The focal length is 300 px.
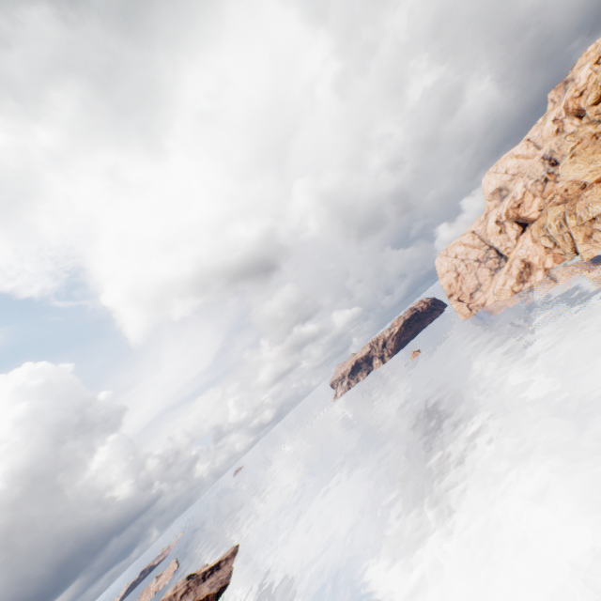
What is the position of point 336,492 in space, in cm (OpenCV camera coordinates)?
(956, 5081, 7950)

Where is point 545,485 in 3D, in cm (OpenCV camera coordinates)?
(2903, 2190, 3566)

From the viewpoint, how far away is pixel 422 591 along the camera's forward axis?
36.3 m

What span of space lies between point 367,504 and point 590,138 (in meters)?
105

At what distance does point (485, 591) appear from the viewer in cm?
3077

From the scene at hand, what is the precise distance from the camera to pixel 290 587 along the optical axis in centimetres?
5856

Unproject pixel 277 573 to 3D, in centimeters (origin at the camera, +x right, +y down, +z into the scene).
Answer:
(-515, 6105, 6725)

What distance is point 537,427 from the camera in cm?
4425

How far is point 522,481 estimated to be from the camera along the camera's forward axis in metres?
38.5

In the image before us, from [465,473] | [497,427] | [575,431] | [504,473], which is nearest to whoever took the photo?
[575,431]

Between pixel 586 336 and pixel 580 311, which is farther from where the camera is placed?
pixel 580 311

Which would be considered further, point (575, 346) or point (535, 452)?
point (575, 346)

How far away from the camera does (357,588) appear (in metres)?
44.8

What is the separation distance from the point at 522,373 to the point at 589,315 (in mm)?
17013

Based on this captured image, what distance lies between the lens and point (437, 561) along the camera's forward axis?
38219 millimetres

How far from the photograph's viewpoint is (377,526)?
53.6 meters

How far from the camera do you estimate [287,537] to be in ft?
260

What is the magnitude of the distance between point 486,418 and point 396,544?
1065 inches

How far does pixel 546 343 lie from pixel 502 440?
90.0 ft

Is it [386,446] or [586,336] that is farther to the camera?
[386,446]

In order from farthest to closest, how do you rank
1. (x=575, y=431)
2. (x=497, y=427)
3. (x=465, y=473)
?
(x=497, y=427) → (x=465, y=473) → (x=575, y=431)

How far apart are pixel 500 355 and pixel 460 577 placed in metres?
53.5

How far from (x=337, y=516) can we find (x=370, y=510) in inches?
476
